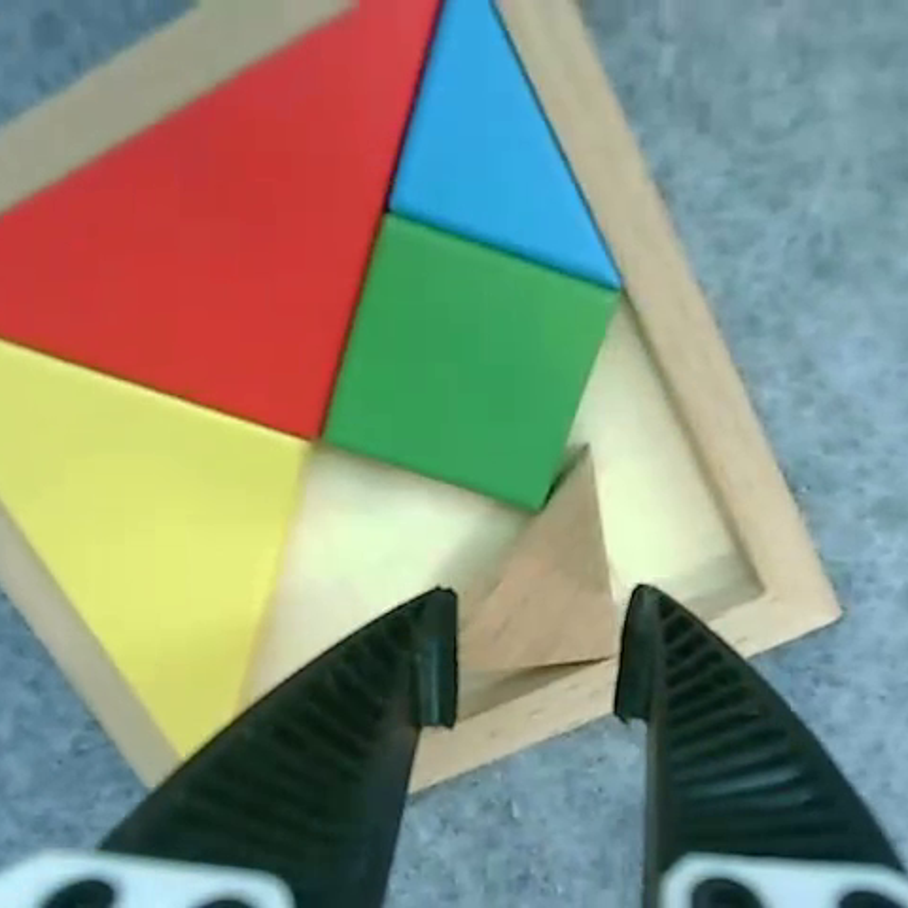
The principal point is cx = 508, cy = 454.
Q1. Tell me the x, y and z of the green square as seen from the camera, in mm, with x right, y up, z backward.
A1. (-5, 17, -123)

